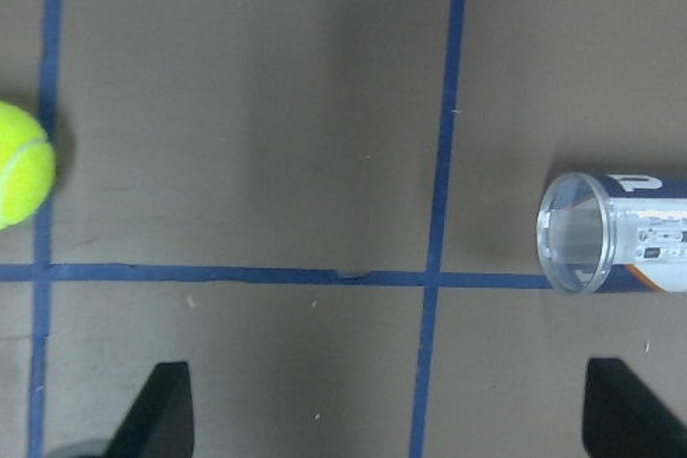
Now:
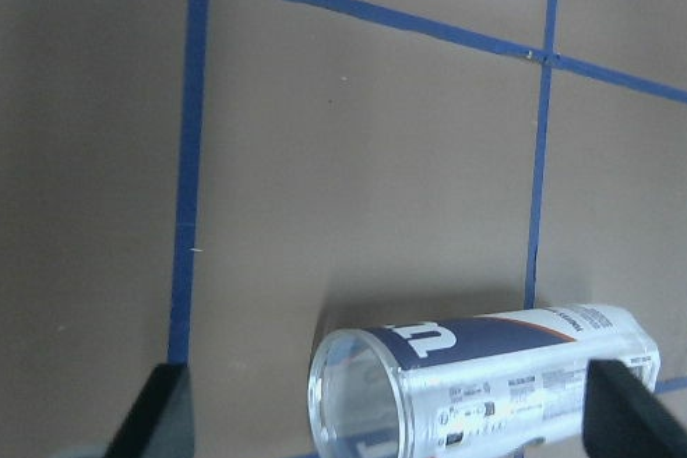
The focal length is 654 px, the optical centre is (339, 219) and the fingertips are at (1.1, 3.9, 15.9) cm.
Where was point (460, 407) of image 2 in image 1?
[658, 230]
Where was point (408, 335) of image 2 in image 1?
[619, 178]
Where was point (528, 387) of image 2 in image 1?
out of view
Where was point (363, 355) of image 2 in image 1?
[588, 201]
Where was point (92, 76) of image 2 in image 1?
out of view
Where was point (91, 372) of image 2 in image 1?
[382, 188]
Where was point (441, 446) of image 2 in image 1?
[640, 256]
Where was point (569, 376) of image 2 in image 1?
out of view
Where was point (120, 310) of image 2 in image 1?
[403, 149]
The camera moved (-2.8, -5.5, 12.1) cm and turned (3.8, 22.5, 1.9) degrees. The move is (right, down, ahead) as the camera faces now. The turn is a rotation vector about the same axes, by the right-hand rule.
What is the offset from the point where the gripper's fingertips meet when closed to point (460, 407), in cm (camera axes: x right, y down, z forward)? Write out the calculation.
Match in image 1: (658, 230)
Lens distortion: small
With the camera's turn undone = (658, 230) rotated by (-3.8, -22.5, -1.9) degrees = (380, 265)
Parallax in y = 265 - 407 = -142 px
Pixels from centre = 265 - 219 = 46 px
Depth = (focal length × move down - pixels from centre × move ahead) / parallax = (654 × (-5.5) - 46 × 12.1) / (-142) = (-3597 - 556.6) / (-142) = -4153.6 / (-142) = 29.3 cm
Right of the camera = (x - centre x) × depth / focal length = (460 - 339) × 29.3 / 654 = 5.4 cm
Down from the camera = (y - centre y) × depth / focal length = (407 - 219) × 29.3 / 654 = 8.4 cm
From the fingertips = (right, down, depth) - fingertips = (5.4, 8.4, 29.3) - (1.1, 3.9, 15.9) = (4.3, 4.5, 13.4) cm
Between the fingers? no
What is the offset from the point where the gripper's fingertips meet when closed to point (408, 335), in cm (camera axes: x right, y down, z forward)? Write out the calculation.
Match in image 1: (619, 178)
Lens distortion: small
With the camera's turn undone = (619, 178) rotated by (-3.8, -22.5, -1.9) degrees = (346, 219)
Parallax in y = 219 - 335 = -116 px
Pixels from centre = 219 - 219 = 0 px
Depth = (focal length × move down - pixels from centre × move ahead) / parallax = (654 × (-5.5) - 0 × 12.1) / (-116) = (-3597 - 0) / (-116) = -3597 / (-116) = 31.0 cm
Right of the camera = (x - centre x) × depth / focal length = (408 - 339) × 31.0 / 654 = 3.3 cm
Down from the camera = (y - centre y) × depth / focal length = (335 - 219) × 31.0 / 654 = 5.5 cm
From the fingertips = (right, down, depth) - fingertips = (3.3, 5.5, 31.0) - (1.1, 3.9, 15.9) = (2.2, 1.6, 15.1) cm
Between the fingers? no
